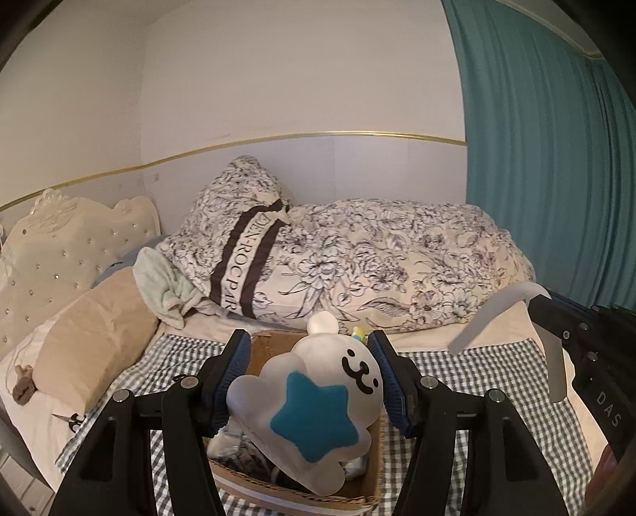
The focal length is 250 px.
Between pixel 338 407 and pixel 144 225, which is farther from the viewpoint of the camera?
pixel 144 225

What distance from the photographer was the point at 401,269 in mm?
651

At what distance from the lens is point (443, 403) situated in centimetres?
6.2

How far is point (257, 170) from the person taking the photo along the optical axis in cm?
103.1

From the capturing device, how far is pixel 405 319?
59.1 cm

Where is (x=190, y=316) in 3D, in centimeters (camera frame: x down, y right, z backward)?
(19.0, -42.5, -73.0)

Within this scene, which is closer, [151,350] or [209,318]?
[151,350]

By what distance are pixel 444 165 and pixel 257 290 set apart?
113.6 centimetres

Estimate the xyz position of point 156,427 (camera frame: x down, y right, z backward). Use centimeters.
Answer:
(5.6, -5.4, -5.4)

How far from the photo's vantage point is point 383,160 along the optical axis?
1.18 meters

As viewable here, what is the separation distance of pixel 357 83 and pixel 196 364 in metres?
1.39

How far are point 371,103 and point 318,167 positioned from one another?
45.7cm

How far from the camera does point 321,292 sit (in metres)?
0.61

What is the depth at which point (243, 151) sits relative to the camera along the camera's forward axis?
4.153 feet

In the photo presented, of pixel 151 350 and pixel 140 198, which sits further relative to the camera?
pixel 140 198

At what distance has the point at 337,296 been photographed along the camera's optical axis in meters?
0.60

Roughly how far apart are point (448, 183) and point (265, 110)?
3.506 feet

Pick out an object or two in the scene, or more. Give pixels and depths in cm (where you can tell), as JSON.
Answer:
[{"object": "open cardboard box", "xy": [273, 484]}, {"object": "white plush toy", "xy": [317, 401], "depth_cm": 6.4}, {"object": "tan cushion", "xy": [93, 338]}, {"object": "shoehorn", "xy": [491, 309]}]
